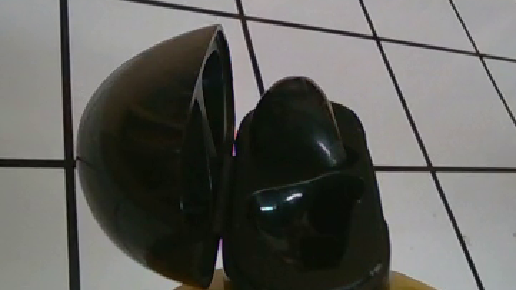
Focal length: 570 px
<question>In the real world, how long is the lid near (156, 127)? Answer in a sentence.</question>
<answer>At full length, the lid near (156, 127) measures close to 0.030 m.</answer>
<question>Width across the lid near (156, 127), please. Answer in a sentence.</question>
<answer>Side to side, the width of the lid near (156, 127) is about 0.020 m.</answer>
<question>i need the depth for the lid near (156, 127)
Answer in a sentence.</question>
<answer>Relative to the camera, the lid near (156, 127) sits at a depth of 0.065 m.</answer>
